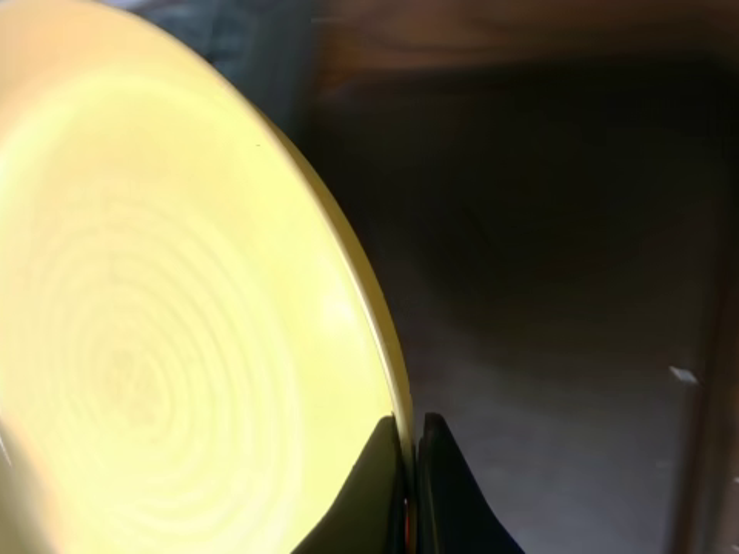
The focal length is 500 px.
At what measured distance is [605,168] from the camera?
0.864ft

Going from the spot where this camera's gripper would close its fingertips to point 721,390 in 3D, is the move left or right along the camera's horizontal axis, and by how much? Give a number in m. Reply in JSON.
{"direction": "right", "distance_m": 0.154}

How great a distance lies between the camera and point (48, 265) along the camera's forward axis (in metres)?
0.162

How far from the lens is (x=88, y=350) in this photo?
161 mm

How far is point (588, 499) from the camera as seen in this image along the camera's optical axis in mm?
240

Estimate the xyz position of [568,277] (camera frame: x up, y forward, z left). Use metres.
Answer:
(0.000, 0.265, -0.109)

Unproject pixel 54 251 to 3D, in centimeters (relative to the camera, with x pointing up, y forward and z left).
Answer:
(0.8, 15.9, 9.6)

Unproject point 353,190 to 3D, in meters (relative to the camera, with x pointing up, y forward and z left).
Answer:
(0.064, 0.367, 0.011)

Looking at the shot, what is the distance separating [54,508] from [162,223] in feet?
0.374

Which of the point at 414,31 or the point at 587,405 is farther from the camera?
the point at 414,31

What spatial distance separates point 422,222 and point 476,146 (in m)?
0.059

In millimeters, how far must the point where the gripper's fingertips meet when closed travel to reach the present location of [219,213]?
75

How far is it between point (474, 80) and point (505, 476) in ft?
0.797

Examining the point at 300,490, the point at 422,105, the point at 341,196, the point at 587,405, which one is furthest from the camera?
the point at 341,196

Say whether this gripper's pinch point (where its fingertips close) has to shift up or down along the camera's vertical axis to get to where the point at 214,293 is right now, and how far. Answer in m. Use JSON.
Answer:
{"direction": "up", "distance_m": 0.030}

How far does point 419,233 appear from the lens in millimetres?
327

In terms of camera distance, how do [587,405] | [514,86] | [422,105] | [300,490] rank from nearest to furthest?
[300,490]
[587,405]
[514,86]
[422,105]

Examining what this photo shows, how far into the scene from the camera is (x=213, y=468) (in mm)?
145

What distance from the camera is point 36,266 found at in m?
0.164

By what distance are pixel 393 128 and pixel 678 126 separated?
18.2 centimetres

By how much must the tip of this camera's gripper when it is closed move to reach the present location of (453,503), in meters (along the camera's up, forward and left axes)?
(0.005, -0.031, -0.004)

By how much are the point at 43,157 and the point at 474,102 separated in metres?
0.247

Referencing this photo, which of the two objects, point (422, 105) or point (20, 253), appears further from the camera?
point (422, 105)

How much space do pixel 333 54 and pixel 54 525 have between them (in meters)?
0.365

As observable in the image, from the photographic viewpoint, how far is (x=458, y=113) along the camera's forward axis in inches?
12.84

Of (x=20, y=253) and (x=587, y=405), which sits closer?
(x=20, y=253)

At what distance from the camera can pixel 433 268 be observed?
317 millimetres
